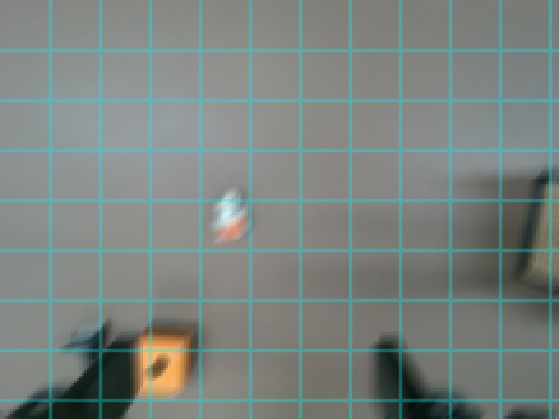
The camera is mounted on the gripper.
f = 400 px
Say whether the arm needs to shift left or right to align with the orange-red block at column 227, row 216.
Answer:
left
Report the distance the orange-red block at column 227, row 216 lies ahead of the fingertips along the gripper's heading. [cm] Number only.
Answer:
42
